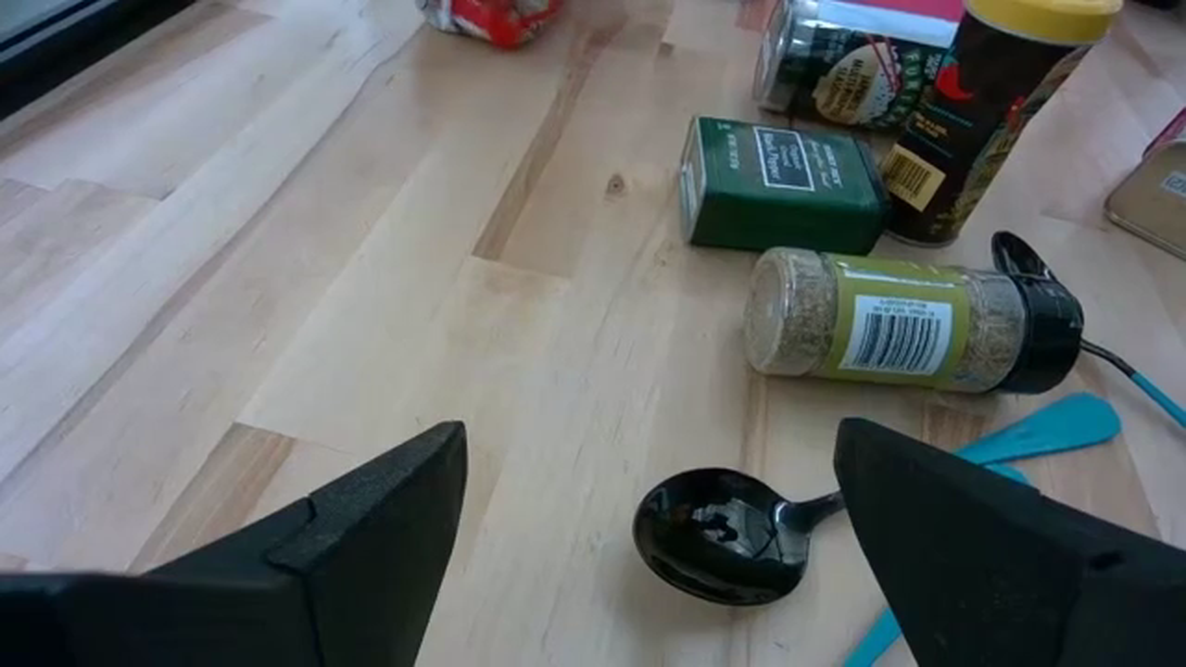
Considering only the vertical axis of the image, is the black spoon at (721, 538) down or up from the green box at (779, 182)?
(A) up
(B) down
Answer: (B)
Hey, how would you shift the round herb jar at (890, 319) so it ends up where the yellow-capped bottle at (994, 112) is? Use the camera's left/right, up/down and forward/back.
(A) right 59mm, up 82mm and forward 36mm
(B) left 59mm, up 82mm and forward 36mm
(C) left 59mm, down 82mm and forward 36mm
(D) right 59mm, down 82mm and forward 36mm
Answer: (A)
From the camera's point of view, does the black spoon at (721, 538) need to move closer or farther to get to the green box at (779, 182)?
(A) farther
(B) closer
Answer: (A)
